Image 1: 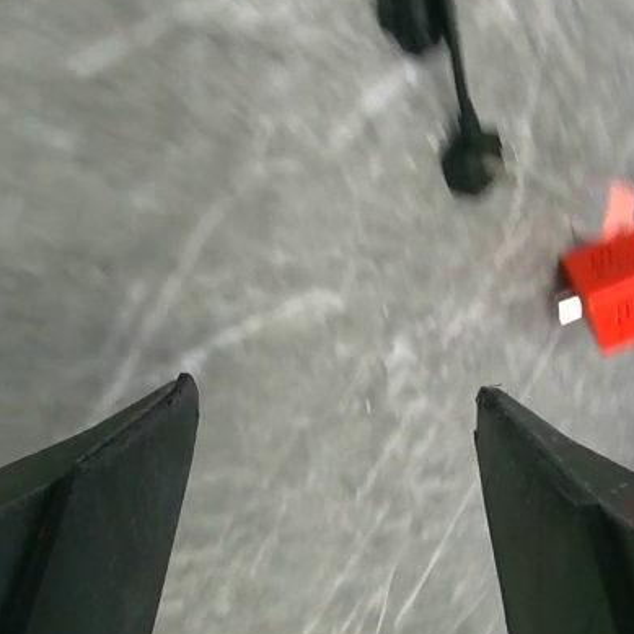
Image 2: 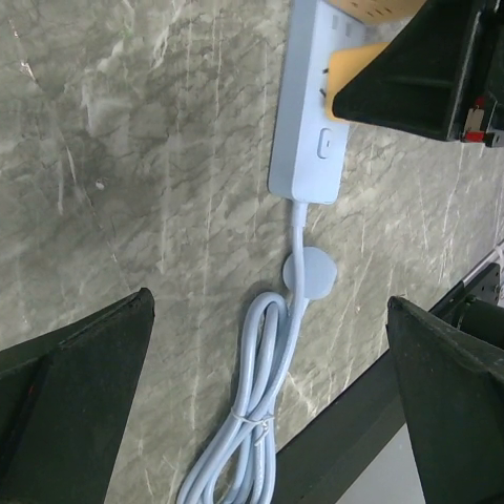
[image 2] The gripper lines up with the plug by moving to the right.
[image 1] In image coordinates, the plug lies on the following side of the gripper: right.
